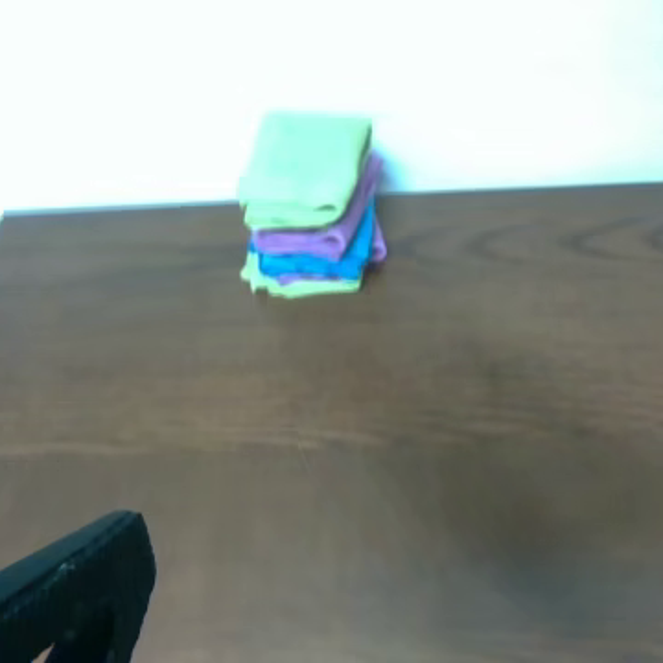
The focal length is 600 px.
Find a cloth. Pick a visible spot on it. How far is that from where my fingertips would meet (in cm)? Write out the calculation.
Where the fingertips would meet: pixel (414, 544), depth ≈ 9.5 cm
Cloth: pixel (299, 177), depth ≈ 56.2 cm
Forward = object depth − fingertip depth = 56.2 − 9.5 = 46.7 cm
Right of the fingertips ≈ -11.3 cm
Down from the fingertips ≈ -17.9 cm
Total distance = √(forward² + right² + down²) = √(46.7² + (-11.3)² + (-17.9)²) = 51.3 cm
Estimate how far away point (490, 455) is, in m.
0.526
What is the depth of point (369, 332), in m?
0.621
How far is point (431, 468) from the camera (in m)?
0.522
